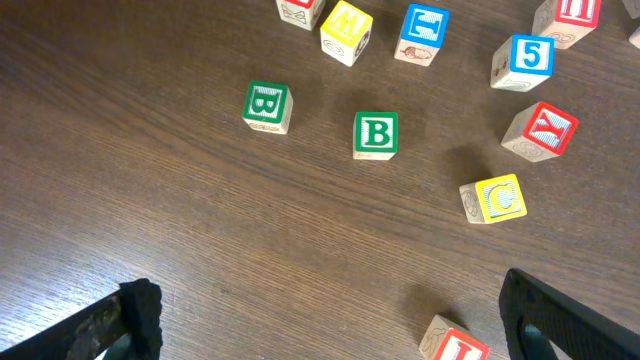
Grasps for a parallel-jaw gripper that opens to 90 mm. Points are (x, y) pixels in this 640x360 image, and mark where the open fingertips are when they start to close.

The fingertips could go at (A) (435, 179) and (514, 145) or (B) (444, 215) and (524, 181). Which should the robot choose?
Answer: B

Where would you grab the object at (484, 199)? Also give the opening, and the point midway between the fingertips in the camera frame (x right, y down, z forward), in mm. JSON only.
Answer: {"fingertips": [[476, 238], [494, 162]], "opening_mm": 61, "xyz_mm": [126, 15, 246]}

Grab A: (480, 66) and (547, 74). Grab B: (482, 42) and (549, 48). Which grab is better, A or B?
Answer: A

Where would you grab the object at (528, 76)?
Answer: [[475, 51], [554, 86]]

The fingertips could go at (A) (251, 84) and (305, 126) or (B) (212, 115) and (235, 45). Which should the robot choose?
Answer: A

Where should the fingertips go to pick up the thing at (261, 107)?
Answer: [[240, 107], [303, 118]]

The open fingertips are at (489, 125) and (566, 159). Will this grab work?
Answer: Yes

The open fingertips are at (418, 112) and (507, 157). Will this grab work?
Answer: No

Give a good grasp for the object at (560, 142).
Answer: [[489, 102], [575, 165]]

